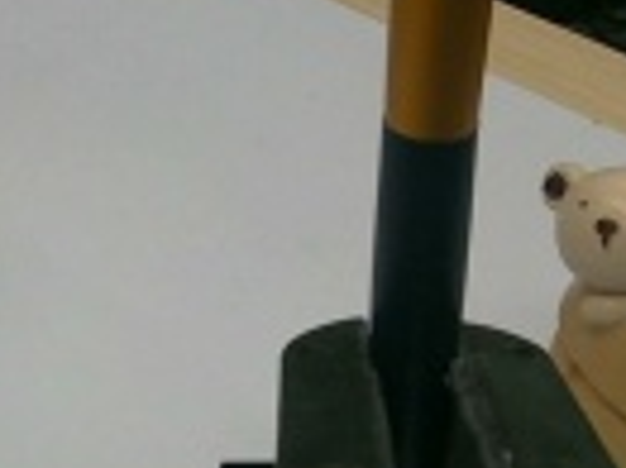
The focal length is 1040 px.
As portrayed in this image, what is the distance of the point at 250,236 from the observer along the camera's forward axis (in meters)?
0.35

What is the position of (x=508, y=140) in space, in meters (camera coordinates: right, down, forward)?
(0.075, -0.035, 0.404)

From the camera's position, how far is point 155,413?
28.0 cm

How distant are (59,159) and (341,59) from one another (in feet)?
0.44

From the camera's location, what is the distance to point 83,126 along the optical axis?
0.39 m

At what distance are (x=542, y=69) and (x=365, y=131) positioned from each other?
13.1cm

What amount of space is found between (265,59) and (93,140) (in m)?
0.09

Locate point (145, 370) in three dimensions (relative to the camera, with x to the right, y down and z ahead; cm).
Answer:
(-4.7, 3.9, 29.3)

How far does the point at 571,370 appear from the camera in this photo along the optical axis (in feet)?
0.73

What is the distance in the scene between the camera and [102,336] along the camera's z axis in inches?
11.92

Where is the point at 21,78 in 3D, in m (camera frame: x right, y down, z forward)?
(-0.114, -0.060, 0.416)

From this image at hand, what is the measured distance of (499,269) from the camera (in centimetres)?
34.0

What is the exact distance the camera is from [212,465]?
26.7 cm

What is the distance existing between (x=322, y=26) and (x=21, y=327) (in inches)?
8.79

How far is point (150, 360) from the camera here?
297mm

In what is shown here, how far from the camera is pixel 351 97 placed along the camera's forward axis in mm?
423
